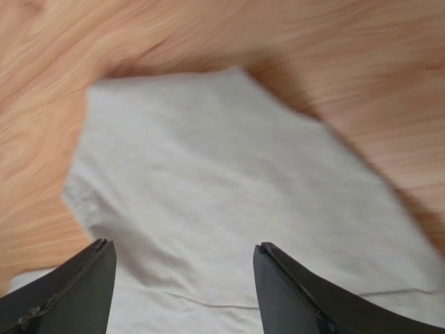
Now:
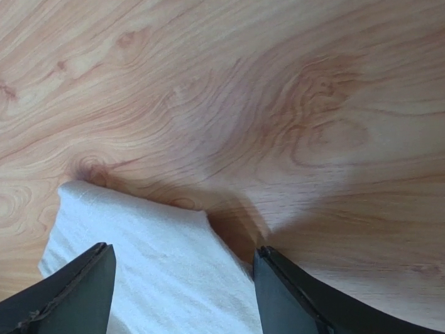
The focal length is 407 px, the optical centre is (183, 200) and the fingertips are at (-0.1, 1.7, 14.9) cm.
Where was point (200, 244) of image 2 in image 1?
[232, 103]
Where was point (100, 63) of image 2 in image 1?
out of view
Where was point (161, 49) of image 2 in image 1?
out of view
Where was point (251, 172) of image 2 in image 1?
[278, 15]
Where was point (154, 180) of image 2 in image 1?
[183, 56]
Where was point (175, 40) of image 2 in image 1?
out of view
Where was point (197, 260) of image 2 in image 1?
[227, 126]
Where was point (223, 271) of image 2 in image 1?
[254, 132]
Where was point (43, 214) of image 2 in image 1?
[64, 138]
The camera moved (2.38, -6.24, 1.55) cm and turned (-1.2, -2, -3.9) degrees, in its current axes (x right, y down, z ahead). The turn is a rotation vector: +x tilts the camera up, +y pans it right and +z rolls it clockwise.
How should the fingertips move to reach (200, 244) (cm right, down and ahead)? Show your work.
Same point in image 1: (232, 103)
Lens distortion: small
Without the rotation = (232, 103) rotated by (1.2, 2, 3.9) degrees = (254, 98)
Disparity in y = 98 − 244 = -146 px
Pixels from centre = 98 − 200 = -102 px
Depth = (focal length × move down − pixels from centre × move ahead) ÷ disparity = (407 × (-6.24) − (-102) × 1.55) ÷ (-146) = (-2539.68 − (-158.1)) ÷ (-146) = -2381.58 ÷ (-146) = 16.3 cm
Right of the camera = (x − centre x) × depth ÷ focal length = (200 − 183) × 16.3 ÷ 407 = 0.7 cm
Down from the camera = (y − centre y) × depth ÷ focal length = (244 − 200) × 16.3 ÷ 407 = 1.8 cm
From the fingertips = (right, down, depth) − fingertips = (0.7, 1.8, 16.3) − (-0.1, 1.7, 14.9) = (0.8, 0.1, 1.4) cm
Between the fingers? maybe
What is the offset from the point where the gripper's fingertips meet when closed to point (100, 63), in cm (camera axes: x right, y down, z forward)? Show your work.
Same point in image 1: out of view, so can't triangulate
Depth by eye ≈ 15.7 cm
Right of the camera = (x − centre x) × depth ÷ focal length = (100 − 183) × 15.7 ÷ 407 = -3.2 cm
Down from the camera = (y − centre y) × depth ÷ focal length = (63 − 200) × 15.7 ÷ 407 = -5.3 cm
From the fingertips = (right, down, depth) − fingertips = (-3.2, -5.3, 15.7) − (-0.1, 1.7, 14.9) = (-3.1, -7.0, 0.8) cm
Between the fingers? no
